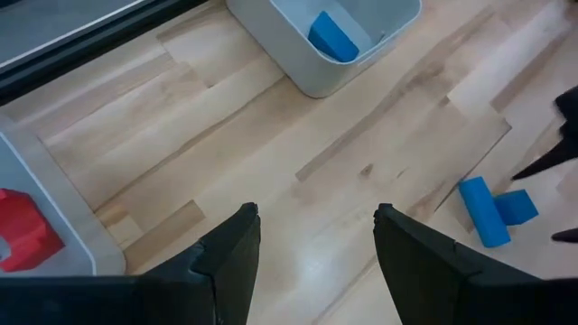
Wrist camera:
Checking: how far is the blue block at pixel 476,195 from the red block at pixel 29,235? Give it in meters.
0.431m

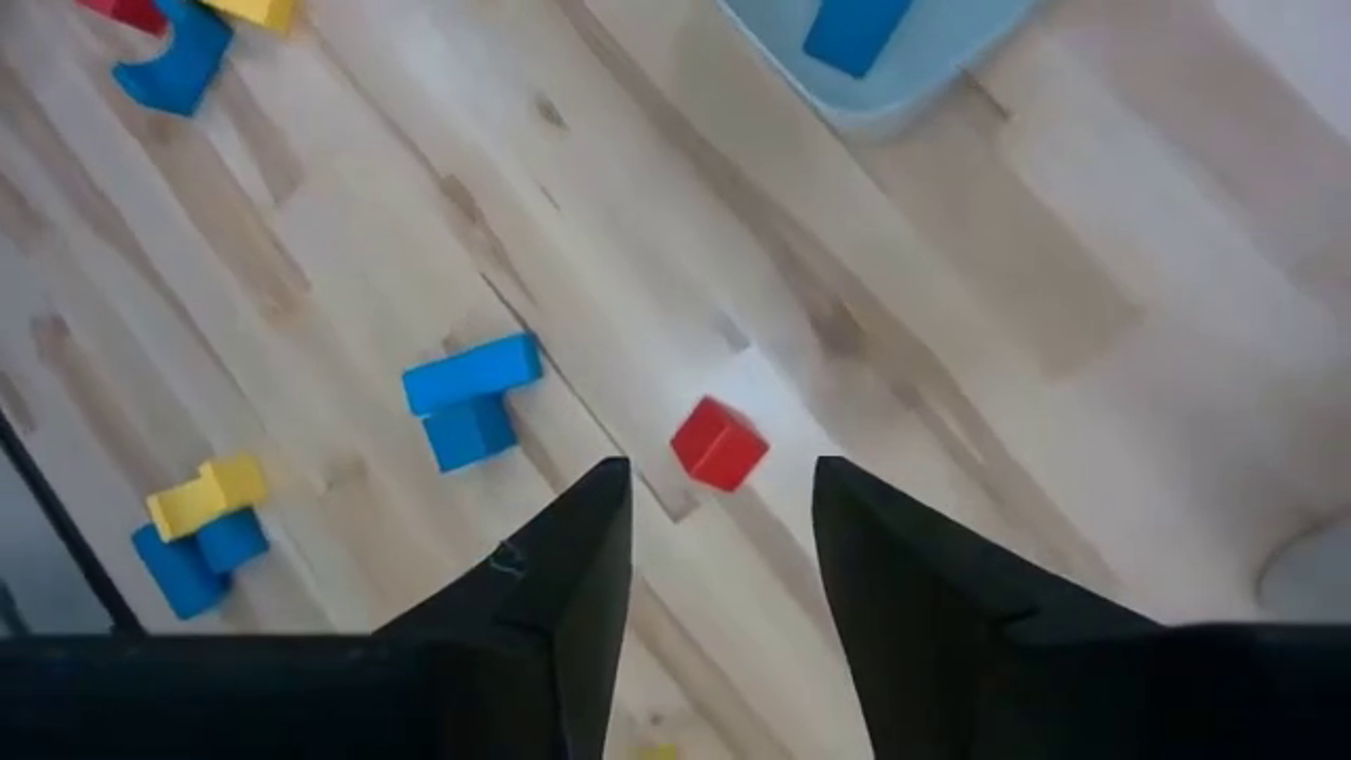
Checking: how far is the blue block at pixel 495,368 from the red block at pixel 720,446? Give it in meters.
0.121m

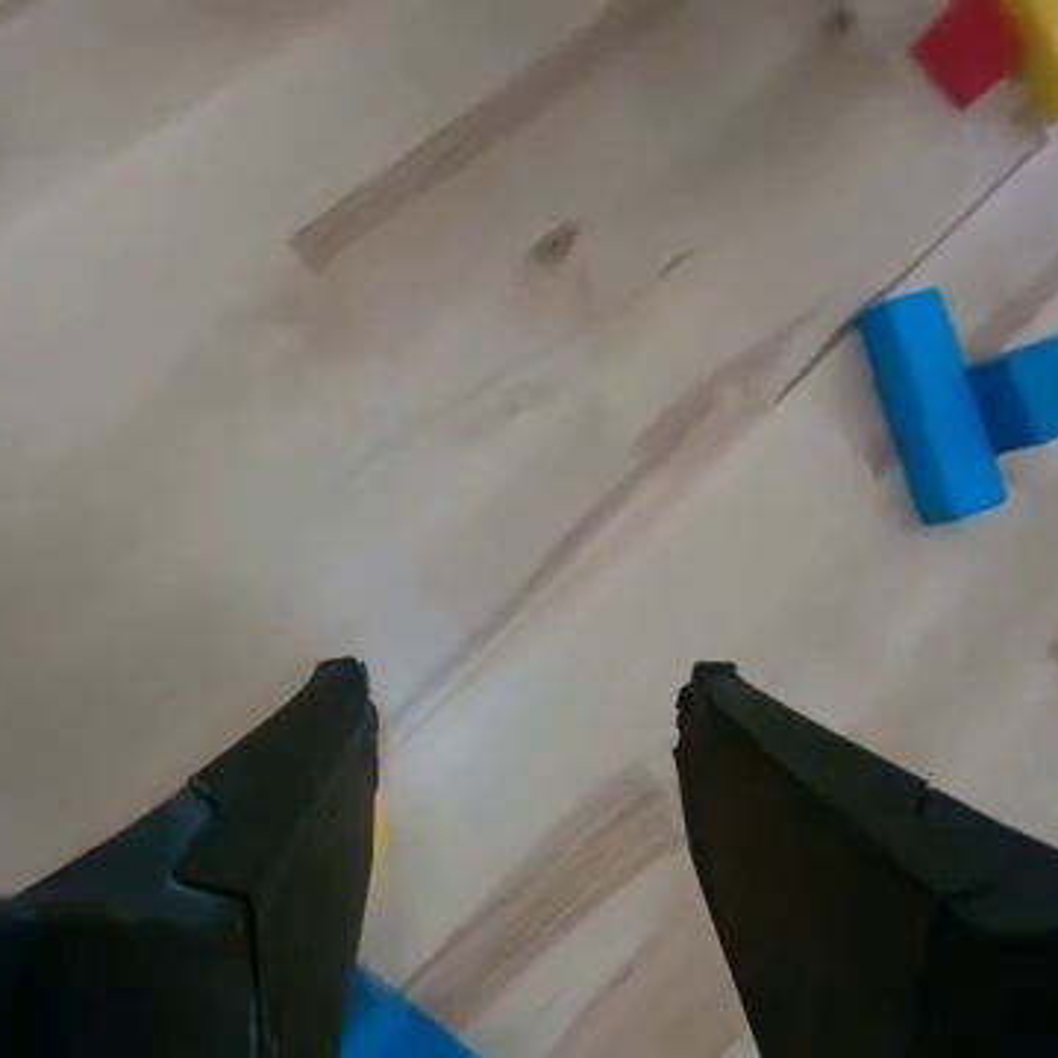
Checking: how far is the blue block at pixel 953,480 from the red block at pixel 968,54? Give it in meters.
0.163m

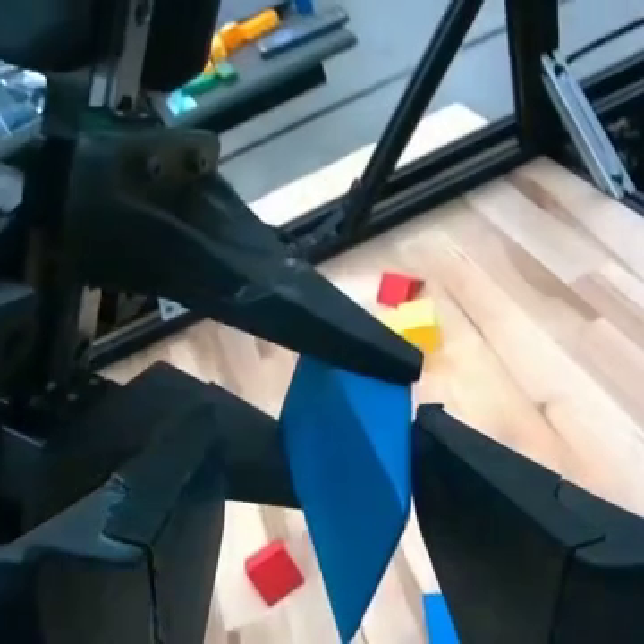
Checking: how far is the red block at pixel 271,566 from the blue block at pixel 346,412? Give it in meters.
0.324m

